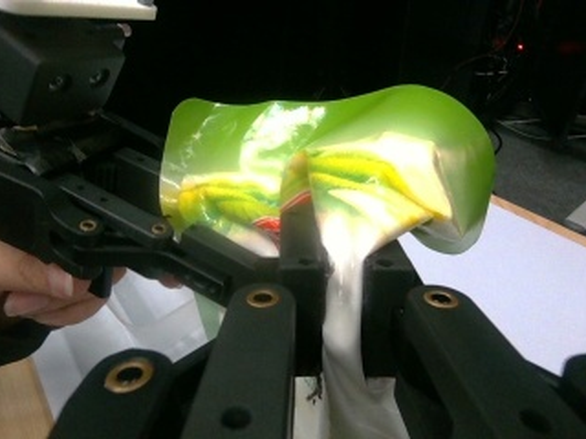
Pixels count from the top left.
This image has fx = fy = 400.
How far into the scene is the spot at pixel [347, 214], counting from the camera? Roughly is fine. around 0.09 m
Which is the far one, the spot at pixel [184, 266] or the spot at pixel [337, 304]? the spot at pixel [184, 266]
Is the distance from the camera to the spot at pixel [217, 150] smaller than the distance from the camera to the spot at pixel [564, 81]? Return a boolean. true
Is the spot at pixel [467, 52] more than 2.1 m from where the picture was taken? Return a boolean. false
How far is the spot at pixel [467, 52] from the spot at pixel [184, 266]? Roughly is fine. around 1.70 m
